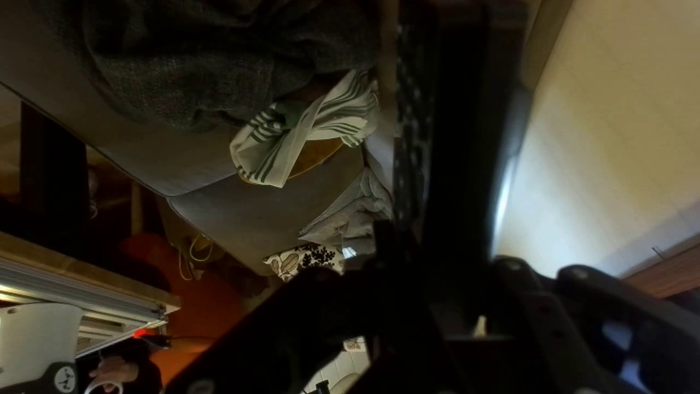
Question: For my depth test, please say which of the black remote control at (457, 137) and the spot at pixel (152, 59) is the farther object. Answer in a sentence.
Answer: It's the spot at pixel (152, 59).

Question: At what distance from the camera does the spot at pixel (87, 143) appear? No need to be exact. Tell me briefly.
Answer: Roughly 79 cm.

Question: Less than 200 cm between the lens and the spot at pixel (519, 184)? (Y/N)
Answer: Y

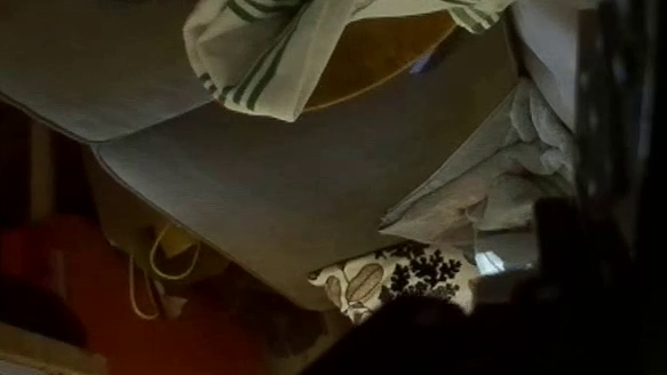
Question: For my depth test, please say which of the spot at pixel (364, 71) and the spot at pixel (158, 162) is the farther object. Answer in a sentence.
Answer: It's the spot at pixel (158, 162).

Question: At what distance from the camera does the spot at pixel (261, 372) appear? No need to be exact. Tell me briefly.
Answer: Roughly 185 cm.

Question: Less than 310 cm between the lens and the spot at pixel (161, 290)? (Y/N)
Answer: Y

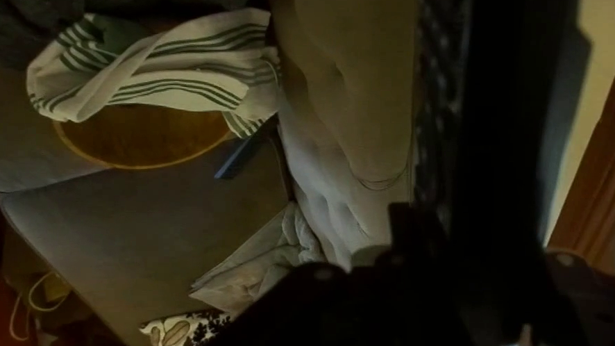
Question: For my depth test, please say which of the spot at pixel (204, 143) and the black remote control at (483, 82) is the farther object. Answer in a sentence.
Answer: It's the spot at pixel (204, 143).

Question: At what distance from the camera does the spot at pixel (93, 228) appear? No need to be exact. Tell me briefly.
Answer: Roughly 115 cm.

Question: Less than 70 cm between the lens and the spot at pixel (62, 323)? (Y/N)
Answer: N

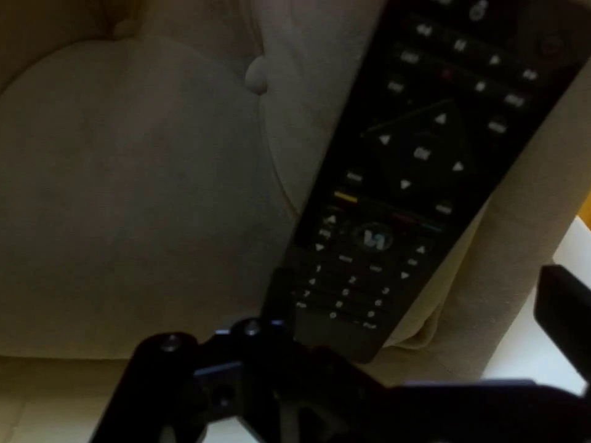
Question: For my depth test, please say which of the spot at pixel (242, 223) and the black remote control at (406, 179) is the farther object. Answer in a sentence.
Answer: It's the spot at pixel (242, 223).

Question: At what distance from the camera does the spot at pixel (124, 114) appear? No need to be exact. Tell me briefly.
Answer: Roughly 24 cm.

Question: Less than 50 cm between the lens and the spot at pixel (225, 194)? (Y/N)
Answer: Y

